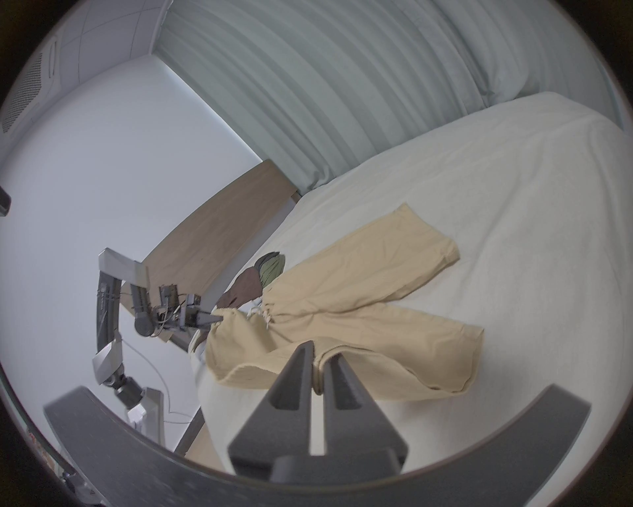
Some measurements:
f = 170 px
The distance between the lens and the point at x=291, y=189 is 145.4 cm.
The range from the camera to the point at x=266, y=139 is 119.2 cm.
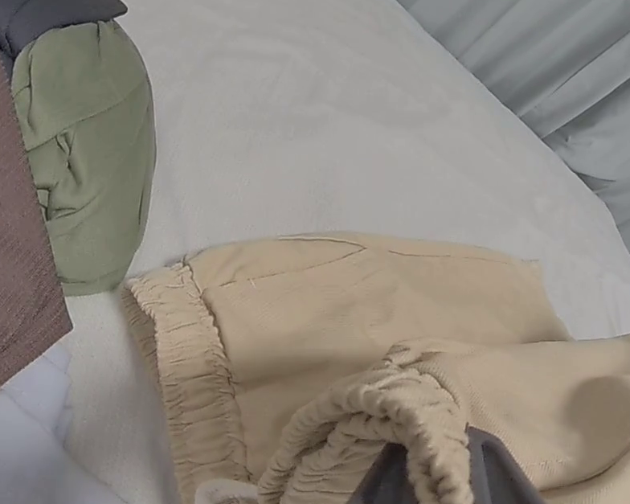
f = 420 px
The distance between the lens and the point at x=121, y=18 is 27.8 cm.
The range from the camera to the point at x=435, y=282 is 30.5 cm.
